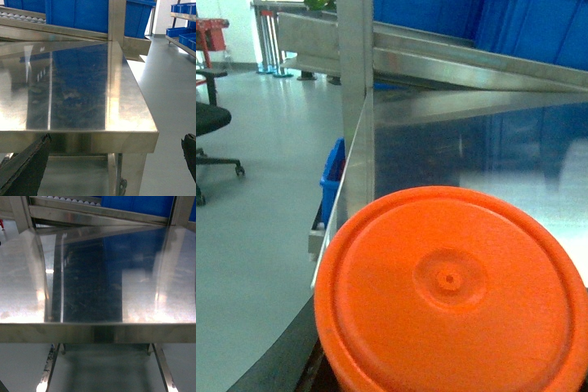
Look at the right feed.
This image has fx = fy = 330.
* **the surface at x=469, y=322 camera range:** 2.4 in.
* **depth reading for the capacitor seen at x=450, y=281:** 2.5 in.
* **closer: the surface at x=422, y=264 or the steel post seen at x=357, y=81:** The surface at x=422, y=264.
* **farther from viewpoint the surface at x=587, y=30 vs the blue bin seen at x=333, y=175:** The blue bin seen at x=333, y=175.
